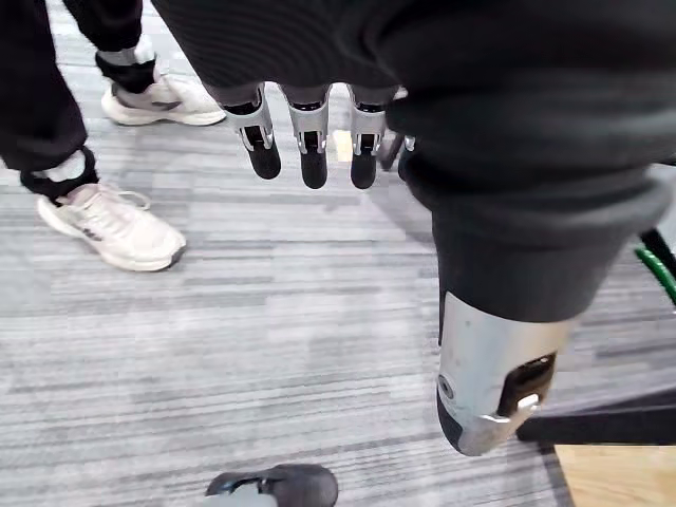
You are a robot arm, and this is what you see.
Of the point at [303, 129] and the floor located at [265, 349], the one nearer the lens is the point at [303, 129].
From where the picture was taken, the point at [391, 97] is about 118 millimeters away.
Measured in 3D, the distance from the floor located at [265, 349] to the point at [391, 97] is 527 millimeters.
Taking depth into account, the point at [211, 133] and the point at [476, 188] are 876 millimeters apart.
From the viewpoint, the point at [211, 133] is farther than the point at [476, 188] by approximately 735 millimeters.
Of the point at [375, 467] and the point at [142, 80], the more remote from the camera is the point at [142, 80].
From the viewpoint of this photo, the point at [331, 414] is 544 millimeters away.
